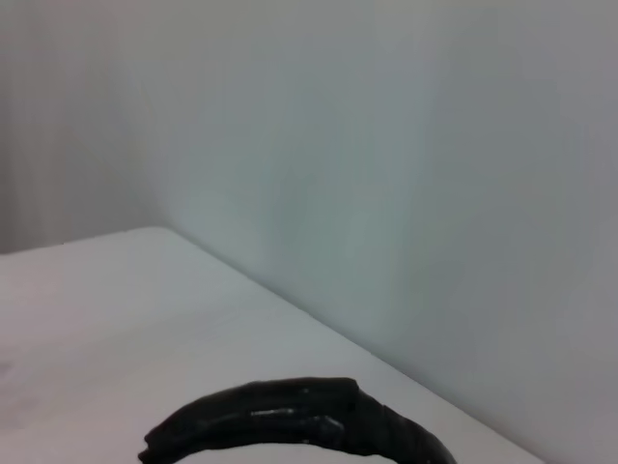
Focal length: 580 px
proximity winner the spot at pixel column 304, row 202 vs the spot at pixel column 140, row 381: the spot at pixel column 140, row 381
depth at the spot at pixel column 292, row 218: 59.8 centimetres
the spot at pixel column 32, row 378 distance to camera: 47.6 centimetres
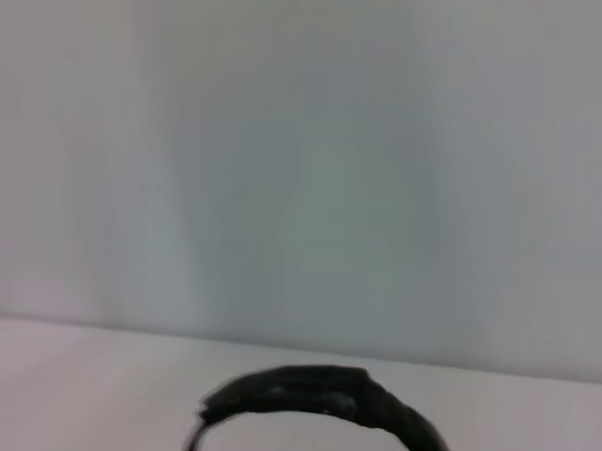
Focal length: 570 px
proximity winner the spot at pixel column 93, row 22 vs the spot at pixel column 526, row 419: the spot at pixel column 526, row 419
depth at the spot at pixel column 118, row 235: 62.9 centimetres
the spot at pixel column 362, row 303 distance to camera: 50.4 centimetres
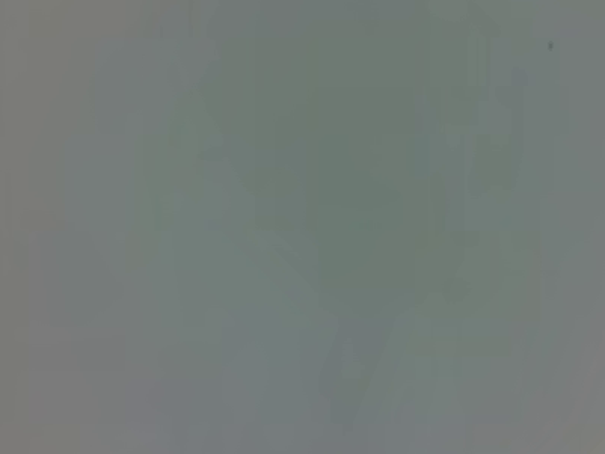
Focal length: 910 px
depth at the spot at pixel column 485, row 168: 34.3 centimetres
the spot at pixel column 353, row 125 distance to camera: 34.8 centimetres
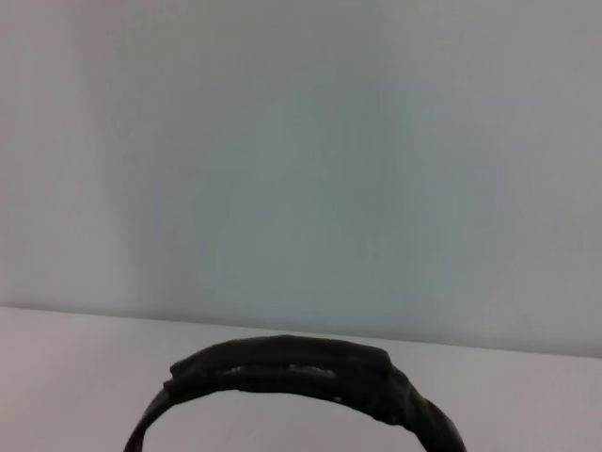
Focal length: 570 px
depth at the spot at pixel column 119, row 87: 46.4 centimetres
the spot at pixel column 297, row 152 distance to camera: 42.5 centimetres
